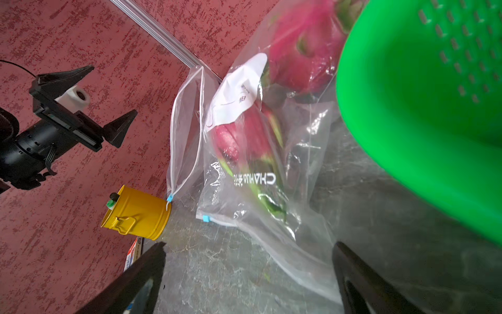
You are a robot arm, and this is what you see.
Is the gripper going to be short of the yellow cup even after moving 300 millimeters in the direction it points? No.
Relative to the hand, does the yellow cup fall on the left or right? Left.
